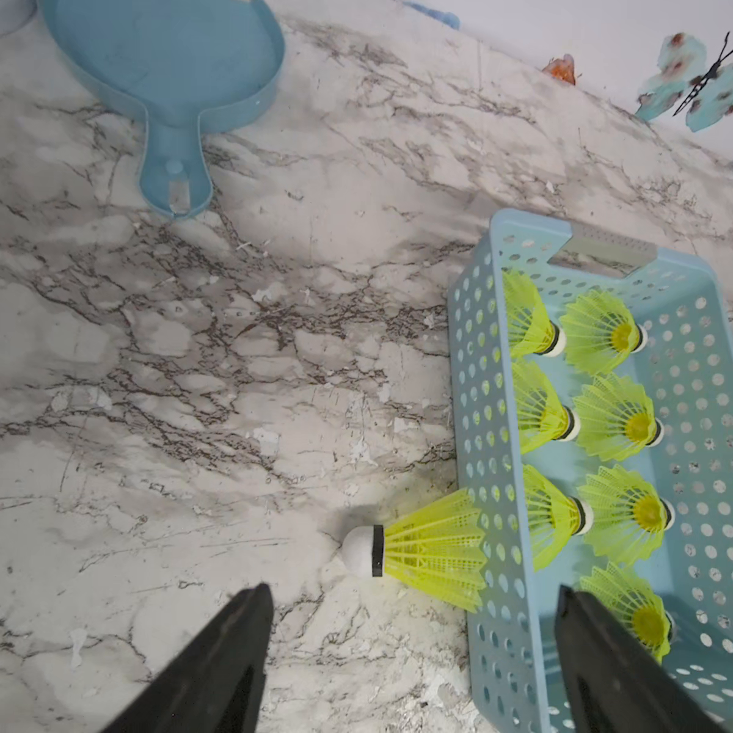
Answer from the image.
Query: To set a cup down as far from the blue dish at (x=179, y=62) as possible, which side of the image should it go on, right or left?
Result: right
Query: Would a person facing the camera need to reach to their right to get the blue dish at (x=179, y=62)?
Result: yes
